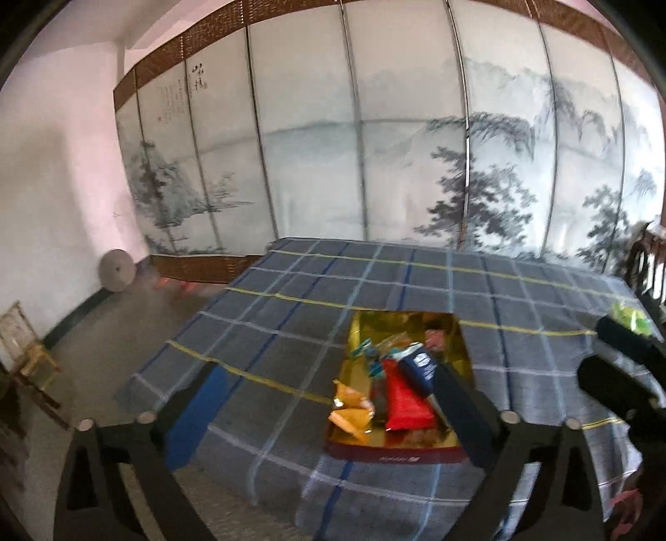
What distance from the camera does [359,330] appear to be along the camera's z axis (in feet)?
1.440

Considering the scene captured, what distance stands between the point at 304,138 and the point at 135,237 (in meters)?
2.502

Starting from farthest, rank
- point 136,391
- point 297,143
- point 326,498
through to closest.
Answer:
point 297,143 → point 136,391 → point 326,498

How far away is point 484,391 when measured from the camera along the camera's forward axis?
300 mm

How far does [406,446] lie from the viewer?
0.255m

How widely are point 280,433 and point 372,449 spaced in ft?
0.426

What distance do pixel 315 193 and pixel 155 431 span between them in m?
1.276

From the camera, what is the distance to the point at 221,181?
4.364 feet

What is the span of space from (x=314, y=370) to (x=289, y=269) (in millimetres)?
358

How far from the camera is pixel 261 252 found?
1.520 m

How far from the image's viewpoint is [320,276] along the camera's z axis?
63.3 cm

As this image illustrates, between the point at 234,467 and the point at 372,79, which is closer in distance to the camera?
the point at 234,467

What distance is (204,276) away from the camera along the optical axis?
1.850m

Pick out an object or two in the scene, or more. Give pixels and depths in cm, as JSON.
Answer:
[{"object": "painted screen", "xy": [375, 145], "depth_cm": 101.8}]

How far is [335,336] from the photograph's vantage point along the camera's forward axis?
0.447 metres

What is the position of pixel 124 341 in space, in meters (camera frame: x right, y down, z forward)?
(-1.543, 0.415, 1.452)

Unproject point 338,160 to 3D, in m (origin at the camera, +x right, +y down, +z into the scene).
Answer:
(0.048, -0.602, 1.107)

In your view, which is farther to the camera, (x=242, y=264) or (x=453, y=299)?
(x=242, y=264)
